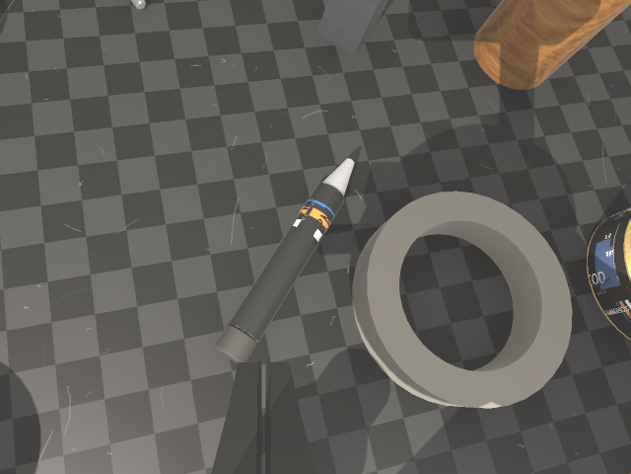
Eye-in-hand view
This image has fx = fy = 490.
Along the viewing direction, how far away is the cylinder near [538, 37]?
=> Roughly 0.286 m.
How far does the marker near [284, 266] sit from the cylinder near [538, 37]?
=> Roughly 0.195 m.
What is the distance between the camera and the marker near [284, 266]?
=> Roughly 0.239 m.
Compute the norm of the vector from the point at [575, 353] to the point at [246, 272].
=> Roughly 0.186 m.
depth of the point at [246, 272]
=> Roughly 0.251 m.
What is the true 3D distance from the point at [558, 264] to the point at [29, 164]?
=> Roughly 0.281 m.
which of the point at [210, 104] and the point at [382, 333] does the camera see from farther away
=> The point at [210, 104].
